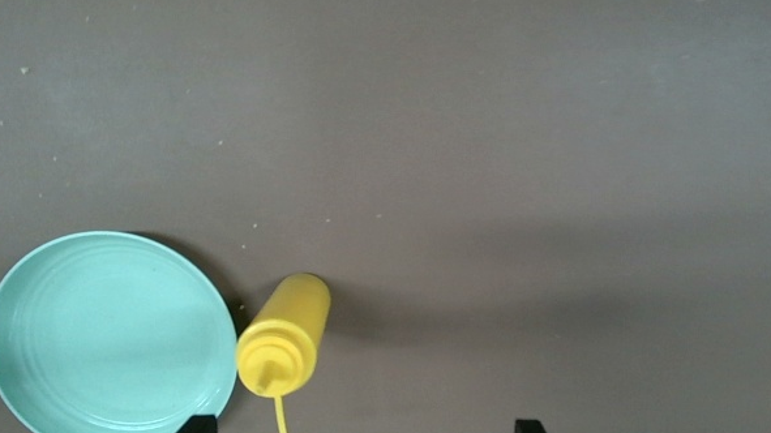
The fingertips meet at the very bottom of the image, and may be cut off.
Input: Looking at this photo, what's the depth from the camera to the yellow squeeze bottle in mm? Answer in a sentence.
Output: The distance from the camera to the yellow squeeze bottle comes out to 292 millimetres.
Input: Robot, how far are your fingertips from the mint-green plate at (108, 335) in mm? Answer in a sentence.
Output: The gap from the gripper tips to the mint-green plate is around 354 millimetres.
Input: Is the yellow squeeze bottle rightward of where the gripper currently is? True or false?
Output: False.
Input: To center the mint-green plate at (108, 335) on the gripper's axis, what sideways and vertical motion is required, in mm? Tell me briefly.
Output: It's 237 millimetres to the left and 46 millimetres down.
